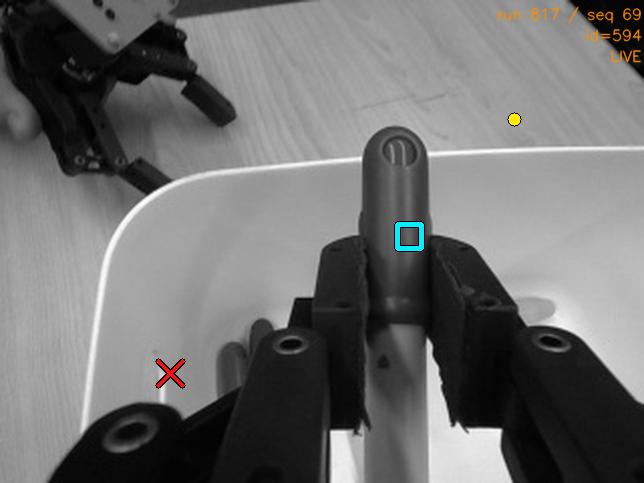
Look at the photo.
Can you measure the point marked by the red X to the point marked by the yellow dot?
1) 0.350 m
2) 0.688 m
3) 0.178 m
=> 1)
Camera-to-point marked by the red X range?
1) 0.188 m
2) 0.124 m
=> 1)
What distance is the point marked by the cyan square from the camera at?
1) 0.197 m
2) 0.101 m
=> 2)
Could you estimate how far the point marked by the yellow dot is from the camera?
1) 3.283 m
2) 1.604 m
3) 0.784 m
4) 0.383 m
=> 4)
